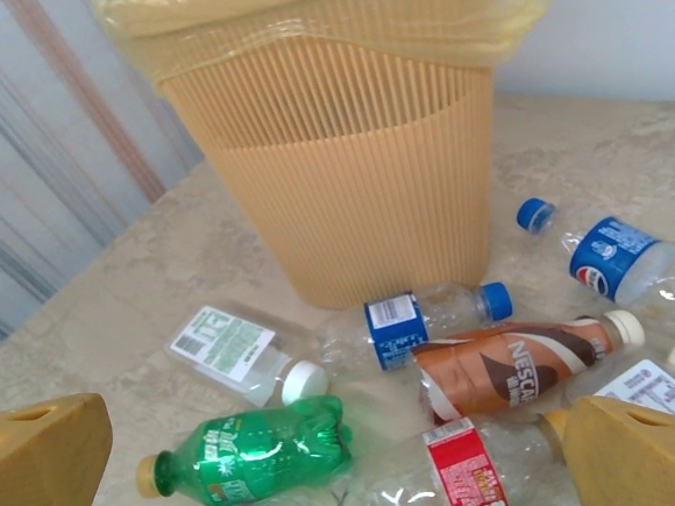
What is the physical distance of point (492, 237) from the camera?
0.46m

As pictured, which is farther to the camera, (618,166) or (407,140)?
(618,166)

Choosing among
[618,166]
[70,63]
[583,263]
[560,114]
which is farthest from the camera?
[70,63]

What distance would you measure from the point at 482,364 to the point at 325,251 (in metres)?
0.15

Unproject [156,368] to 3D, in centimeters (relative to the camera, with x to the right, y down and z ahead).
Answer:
(-18.3, 11.7, 46.1)

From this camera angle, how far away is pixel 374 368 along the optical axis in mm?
366

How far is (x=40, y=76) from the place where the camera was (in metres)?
0.59

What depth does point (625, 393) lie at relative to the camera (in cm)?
28.3

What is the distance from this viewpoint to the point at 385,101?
0.26m

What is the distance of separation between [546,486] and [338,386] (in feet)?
0.55

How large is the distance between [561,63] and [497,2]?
41.9cm

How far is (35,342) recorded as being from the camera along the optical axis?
54.4 cm

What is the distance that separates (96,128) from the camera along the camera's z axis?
2.169ft

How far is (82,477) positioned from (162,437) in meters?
0.36

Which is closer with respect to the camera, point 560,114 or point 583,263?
point 583,263

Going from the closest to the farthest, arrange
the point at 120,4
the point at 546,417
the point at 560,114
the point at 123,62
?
the point at 120,4 → the point at 546,417 → the point at 560,114 → the point at 123,62

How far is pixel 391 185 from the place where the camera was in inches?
12.08

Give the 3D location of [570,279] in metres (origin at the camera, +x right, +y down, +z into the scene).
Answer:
(0.203, 0.023, 0.398)

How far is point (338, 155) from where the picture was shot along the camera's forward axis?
0.29m

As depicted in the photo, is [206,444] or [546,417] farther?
[206,444]

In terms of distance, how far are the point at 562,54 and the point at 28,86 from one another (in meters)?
0.68

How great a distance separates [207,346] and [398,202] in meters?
0.22

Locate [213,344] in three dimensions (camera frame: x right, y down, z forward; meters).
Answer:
(-0.110, 0.082, 0.407)
